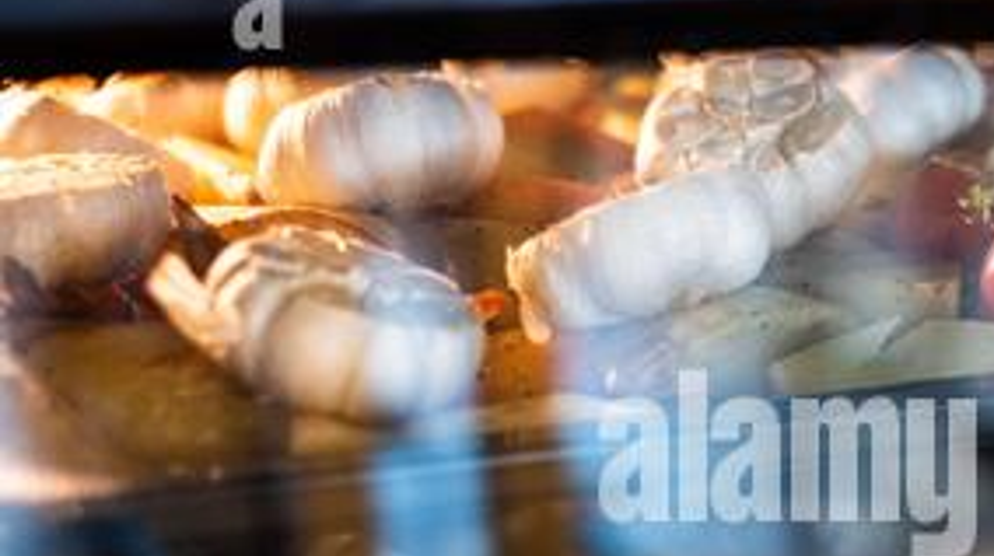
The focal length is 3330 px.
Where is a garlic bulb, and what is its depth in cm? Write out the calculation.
Position in the image: (327, 323)
Opposite edges: (148, 281), (477, 361)
Apparent size = sqrt((477 - 148)^2 + (361 - 281)^2) = 339 px
True size: about 6.7 cm
Distance from the camera = focal length * true size / apparent size = 3330 * 6.7 / 339 = 65.8 cm
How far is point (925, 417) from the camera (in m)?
0.693
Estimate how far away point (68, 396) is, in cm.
66.0
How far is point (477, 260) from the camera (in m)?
0.736
